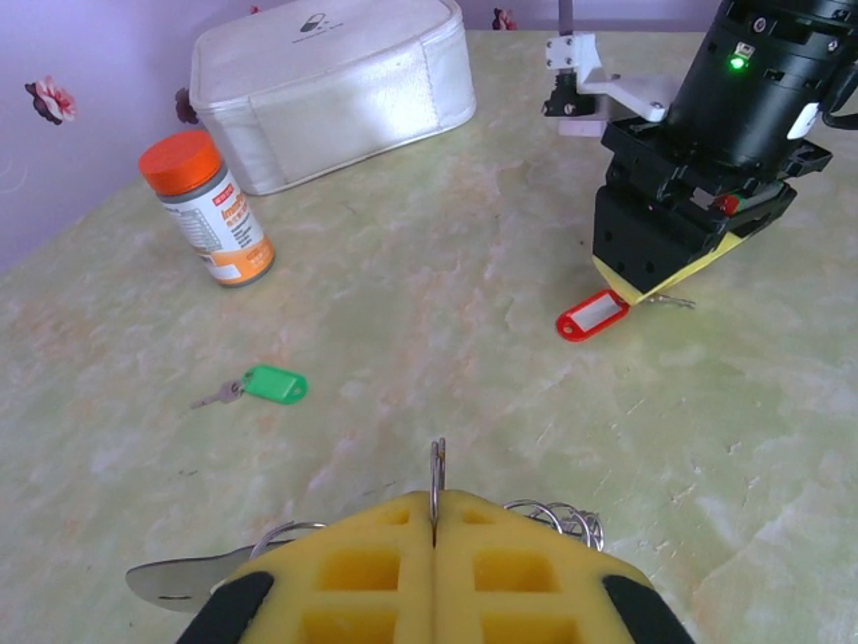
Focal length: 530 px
Q: What's the grasp width for the orange-capped bottle at pixel column 182, row 167? Reply in plain English.
A: Looks like 0.050 m.
Q: The orange-capped bottle at pixel column 182, row 167: how long? Reply in plain English.
A: Estimated 0.114 m.
Q: How far does the red key tag at pixel column 587, row 318 lie from the point of view of this shot? Reply in plain English.
A: It's roughly 0.316 m from the lens.
